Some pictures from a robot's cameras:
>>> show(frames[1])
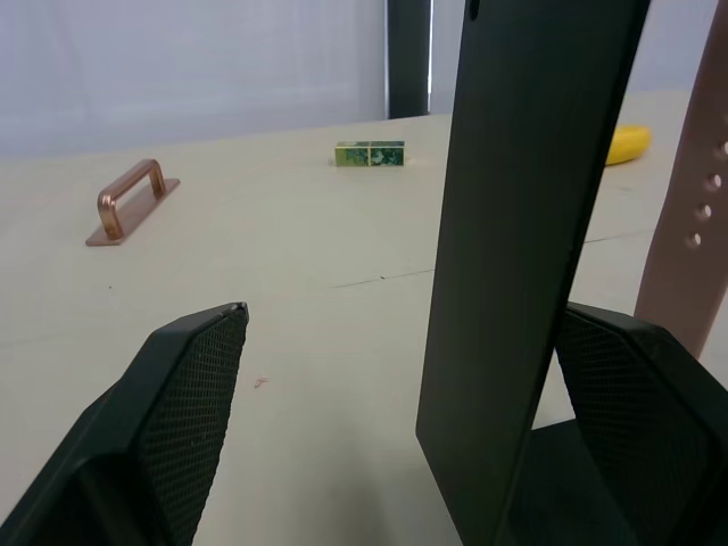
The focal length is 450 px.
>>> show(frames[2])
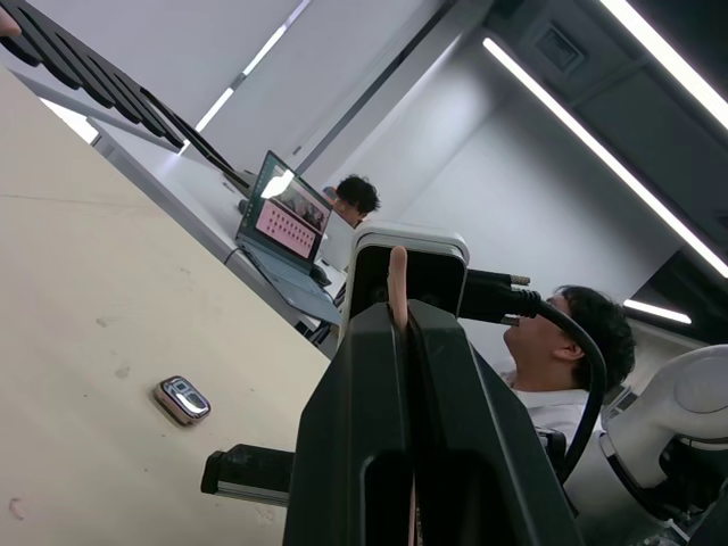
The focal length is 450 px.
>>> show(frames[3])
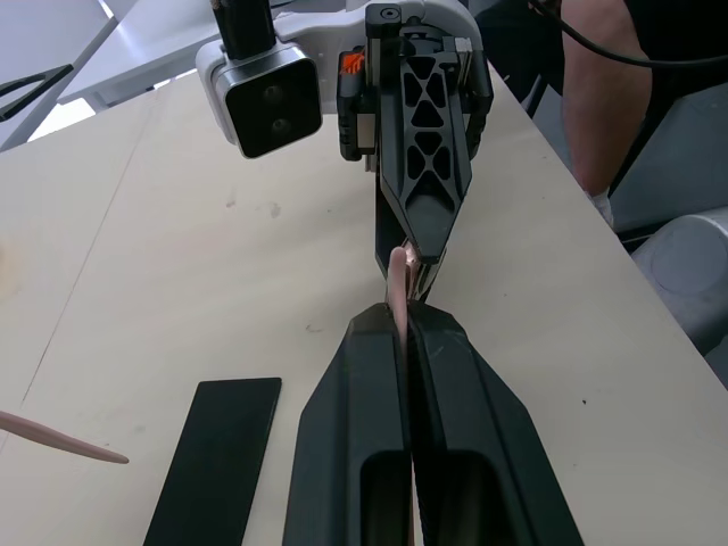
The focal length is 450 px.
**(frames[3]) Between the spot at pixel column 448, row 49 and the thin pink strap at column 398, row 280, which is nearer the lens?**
thin pink strap at column 398, row 280

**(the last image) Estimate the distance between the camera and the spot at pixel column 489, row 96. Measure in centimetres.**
16.2

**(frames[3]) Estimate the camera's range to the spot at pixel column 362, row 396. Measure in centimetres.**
6.4

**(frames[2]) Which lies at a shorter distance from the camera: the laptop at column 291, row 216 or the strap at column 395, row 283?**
strap

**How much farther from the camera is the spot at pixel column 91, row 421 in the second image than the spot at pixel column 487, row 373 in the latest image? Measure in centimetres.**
17.8

